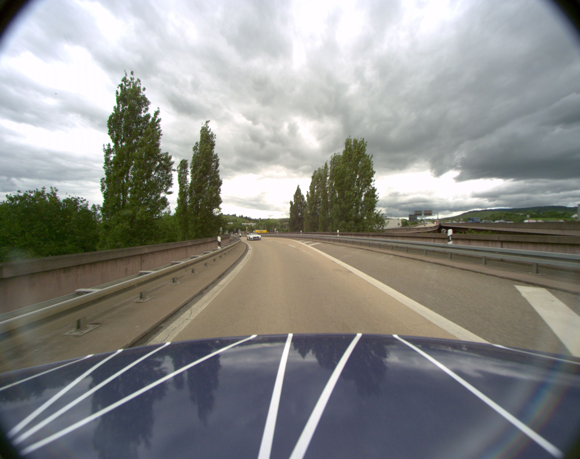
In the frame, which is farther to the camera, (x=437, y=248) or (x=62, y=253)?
(x=62, y=253)

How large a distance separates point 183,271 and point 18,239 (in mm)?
26068

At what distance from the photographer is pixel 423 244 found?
10.8m

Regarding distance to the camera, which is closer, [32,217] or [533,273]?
[533,273]

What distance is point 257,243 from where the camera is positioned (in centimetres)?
2482

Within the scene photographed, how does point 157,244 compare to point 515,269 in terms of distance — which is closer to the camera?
point 515,269

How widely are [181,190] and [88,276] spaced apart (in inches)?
920

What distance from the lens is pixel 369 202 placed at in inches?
1281

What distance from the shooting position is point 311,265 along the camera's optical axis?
9215 millimetres

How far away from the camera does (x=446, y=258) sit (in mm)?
8161

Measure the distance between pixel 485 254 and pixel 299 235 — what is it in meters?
25.7

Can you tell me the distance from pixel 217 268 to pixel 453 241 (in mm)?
10266

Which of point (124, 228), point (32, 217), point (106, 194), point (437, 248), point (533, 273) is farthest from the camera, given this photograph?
point (32, 217)

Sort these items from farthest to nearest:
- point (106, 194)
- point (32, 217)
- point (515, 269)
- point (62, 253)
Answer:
point (32, 217)
point (62, 253)
point (106, 194)
point (515, 269)

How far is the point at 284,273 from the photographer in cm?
783

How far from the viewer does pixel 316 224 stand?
50.0m

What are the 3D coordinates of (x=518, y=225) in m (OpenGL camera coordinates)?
(36.88, 0.98, -33.01)

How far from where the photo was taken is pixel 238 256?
1283cm

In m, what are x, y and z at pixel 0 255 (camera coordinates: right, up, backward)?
(-25.54, -2.07, -17.92)

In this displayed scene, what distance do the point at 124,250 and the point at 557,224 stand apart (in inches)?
1769

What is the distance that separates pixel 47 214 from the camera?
72.4 ft

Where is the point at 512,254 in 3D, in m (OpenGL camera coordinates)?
(7.35, -0.74, -6.76)

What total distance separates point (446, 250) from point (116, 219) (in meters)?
19.7
